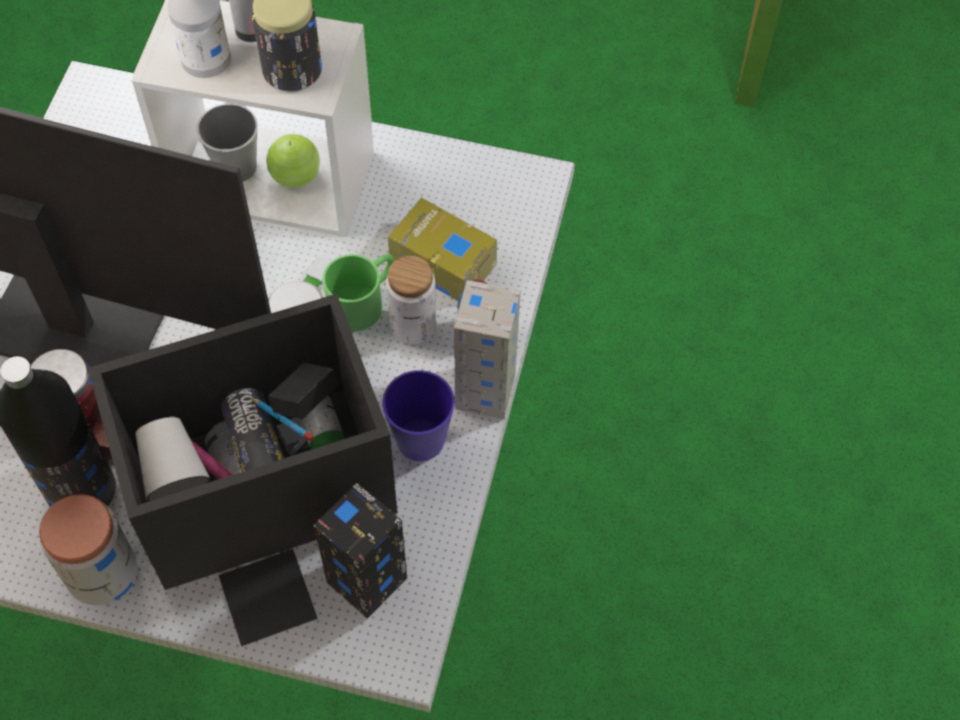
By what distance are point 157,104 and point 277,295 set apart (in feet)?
1.00

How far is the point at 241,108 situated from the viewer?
202.3 centimetres

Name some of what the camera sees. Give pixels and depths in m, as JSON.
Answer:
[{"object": "jar", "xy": [88, 549], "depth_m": 1.648}]

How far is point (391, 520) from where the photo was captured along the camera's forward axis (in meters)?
1.63

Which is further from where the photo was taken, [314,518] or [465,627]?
[465,627]

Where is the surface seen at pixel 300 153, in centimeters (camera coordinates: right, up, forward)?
(-24.8, 28.5, 200.9)

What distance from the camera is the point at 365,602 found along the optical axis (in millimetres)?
1711

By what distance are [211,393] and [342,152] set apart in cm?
36.3

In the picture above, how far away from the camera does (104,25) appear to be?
11.049 feet

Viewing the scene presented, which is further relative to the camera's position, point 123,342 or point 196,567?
point 123,342

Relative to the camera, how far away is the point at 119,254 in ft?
5.80

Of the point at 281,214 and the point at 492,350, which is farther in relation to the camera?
the point at 281,214

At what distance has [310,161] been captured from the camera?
6.616 feet

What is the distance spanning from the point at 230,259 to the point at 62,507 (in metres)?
0.34

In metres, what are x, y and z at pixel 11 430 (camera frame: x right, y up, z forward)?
(-0.520, -0.078, 1.616)

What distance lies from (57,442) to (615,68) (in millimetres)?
1999

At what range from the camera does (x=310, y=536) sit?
1.79 meters

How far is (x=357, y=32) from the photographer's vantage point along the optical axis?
1.87 meters
